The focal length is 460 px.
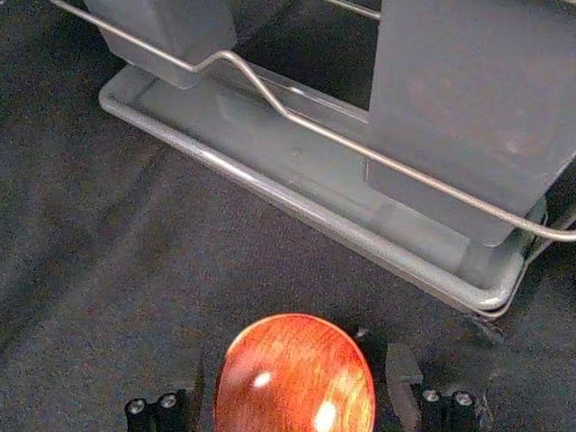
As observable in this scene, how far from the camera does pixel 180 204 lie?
23.3cm

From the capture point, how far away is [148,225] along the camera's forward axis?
230mm

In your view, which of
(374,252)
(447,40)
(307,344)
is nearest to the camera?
(447,40)

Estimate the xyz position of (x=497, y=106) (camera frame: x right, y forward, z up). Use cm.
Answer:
(5.5, 12.2, 2.9)

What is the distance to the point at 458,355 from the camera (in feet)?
0.65

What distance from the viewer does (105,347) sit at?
207 millimetres

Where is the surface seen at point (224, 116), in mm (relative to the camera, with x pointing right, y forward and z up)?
(-35, 246, 54)

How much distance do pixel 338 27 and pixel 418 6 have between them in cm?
18.7

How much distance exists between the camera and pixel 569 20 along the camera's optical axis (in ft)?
0.30

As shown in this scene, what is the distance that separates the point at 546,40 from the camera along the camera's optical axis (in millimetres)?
100

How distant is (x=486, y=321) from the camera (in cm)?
19.6

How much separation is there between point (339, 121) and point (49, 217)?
0.16 m

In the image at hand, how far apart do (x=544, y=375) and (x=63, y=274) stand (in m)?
0.22

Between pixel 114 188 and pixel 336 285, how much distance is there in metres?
0.13

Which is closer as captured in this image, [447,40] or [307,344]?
[447,40]

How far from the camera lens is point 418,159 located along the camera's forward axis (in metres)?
0.16

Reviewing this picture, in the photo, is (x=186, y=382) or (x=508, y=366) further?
(x=508, y=366)

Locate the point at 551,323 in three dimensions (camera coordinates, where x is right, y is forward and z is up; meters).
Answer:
(0.111, 0.201, -0.045)

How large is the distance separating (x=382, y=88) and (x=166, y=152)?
14.3 centimetres

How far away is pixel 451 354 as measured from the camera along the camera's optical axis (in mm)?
199

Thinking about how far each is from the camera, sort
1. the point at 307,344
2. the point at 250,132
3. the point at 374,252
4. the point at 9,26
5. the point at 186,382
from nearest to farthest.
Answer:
the point at 186,382 < the point at 307,344 < the point at 374,252 < the point at 250,132 < the point at 9,26

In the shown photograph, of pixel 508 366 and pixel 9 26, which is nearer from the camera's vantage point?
pixel 508 366
